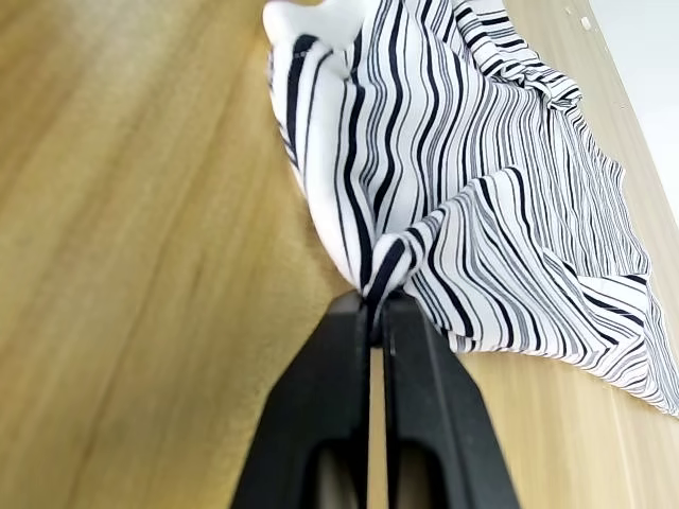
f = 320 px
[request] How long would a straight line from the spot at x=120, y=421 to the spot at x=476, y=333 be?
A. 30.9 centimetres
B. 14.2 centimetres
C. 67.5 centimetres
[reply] B
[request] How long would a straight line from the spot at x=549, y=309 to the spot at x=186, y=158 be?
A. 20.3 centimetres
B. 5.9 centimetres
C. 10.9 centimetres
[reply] A
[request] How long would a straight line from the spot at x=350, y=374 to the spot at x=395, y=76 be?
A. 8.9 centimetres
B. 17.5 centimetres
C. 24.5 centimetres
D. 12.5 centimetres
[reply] B
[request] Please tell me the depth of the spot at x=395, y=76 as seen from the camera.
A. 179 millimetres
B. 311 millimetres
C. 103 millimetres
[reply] A
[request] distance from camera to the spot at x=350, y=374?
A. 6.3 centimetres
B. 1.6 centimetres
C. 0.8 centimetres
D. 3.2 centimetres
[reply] A
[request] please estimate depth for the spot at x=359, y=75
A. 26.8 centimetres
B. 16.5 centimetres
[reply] B
